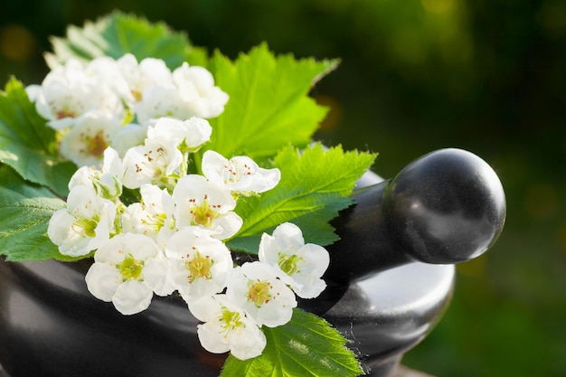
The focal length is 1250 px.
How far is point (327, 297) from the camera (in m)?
0.342
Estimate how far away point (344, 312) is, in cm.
33.8
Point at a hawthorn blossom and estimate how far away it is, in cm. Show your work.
Location: (72, 95)
Edge pixels: (28, 95), (119, 98)
Span in the image = sqrt((119 - 28)**2 + (98 - 95)**2) = 91 px
Physical span ~ 2.7 cm
Depth = focal length * physical span / span in the image = 1250 * 2.7 / 91 = 37.1 cm
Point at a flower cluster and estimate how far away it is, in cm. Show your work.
Location: (169, 204)
Edge pixels: (63, 66), (264, 345)
Span in the image = sqrt((264 - 63)**2 + (345 - 66)**2) = 344 px
Physical span ~ 8.5 cm
Depth = focal length * physical span / span in the image = 1250 * 8.5 / 344 = 30.9 cm
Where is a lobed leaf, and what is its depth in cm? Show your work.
Location: (126, 42)
Edge pixels: (51, 38), (203, 49)
Span in the image = sqrt((203 - 51)**2 + (49 - 38)**2) = 152 px
Physical span ~ 5.2 cm
Depth = focal length * physical span / span in the image = 1250 * 5.2 / 152 = 42.8 cm
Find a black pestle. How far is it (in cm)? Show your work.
Location: (420, 217)
Edge pixels: (330, 255), (500, 183)
Span in the image = sqrt((500 - 330)**2 + (255 - 183)**2) = 185 px
Physical span ~ 4.8 cm
Depth = focal length * physical span / span in the image = 1250 * 4.8 / 185 = 32.4 cm
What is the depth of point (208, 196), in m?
0.304
